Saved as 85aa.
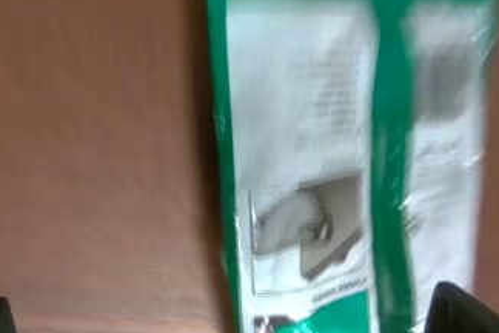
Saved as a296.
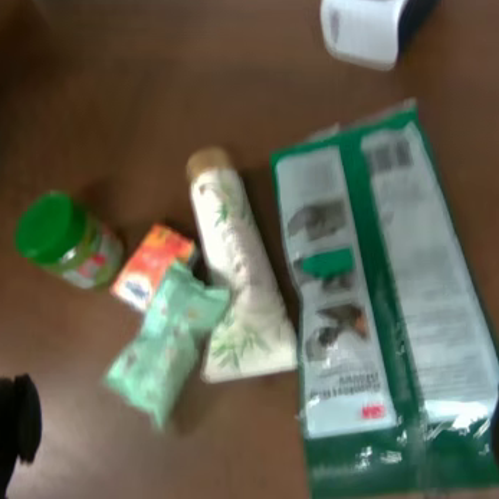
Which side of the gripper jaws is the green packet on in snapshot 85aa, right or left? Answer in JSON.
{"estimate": "right"}
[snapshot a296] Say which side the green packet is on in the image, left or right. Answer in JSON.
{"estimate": "right"}
